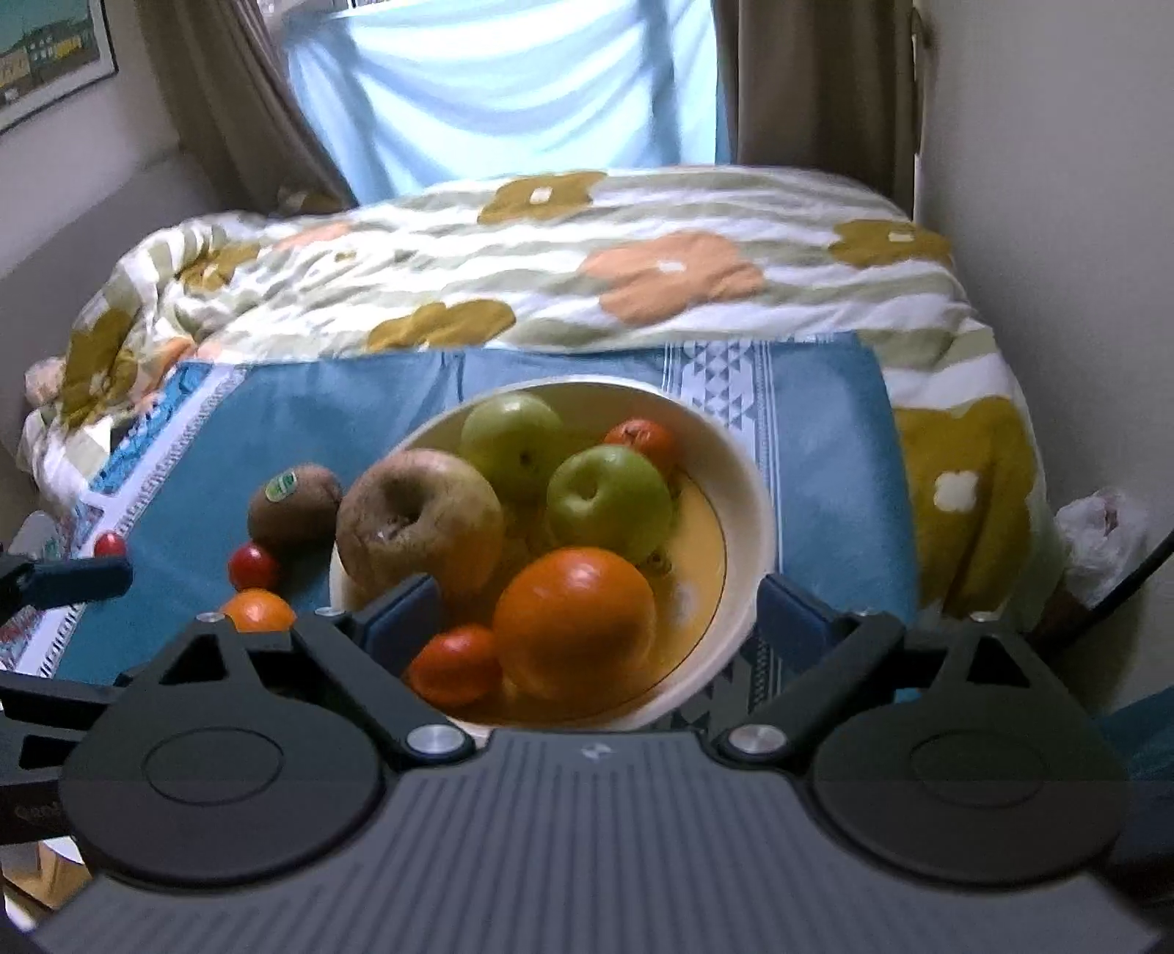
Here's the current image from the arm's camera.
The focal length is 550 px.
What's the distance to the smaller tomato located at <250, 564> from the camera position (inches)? Around 10.0 inches.
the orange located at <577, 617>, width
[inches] Around 2.3 inches across.
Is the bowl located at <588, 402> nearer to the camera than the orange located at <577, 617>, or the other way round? The orange is closest.
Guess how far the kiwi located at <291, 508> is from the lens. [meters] The kiwi located at <291, 508> sits about 0.268 meters away.
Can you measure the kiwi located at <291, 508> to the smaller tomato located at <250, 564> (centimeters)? Close to 4.1 centimeters.
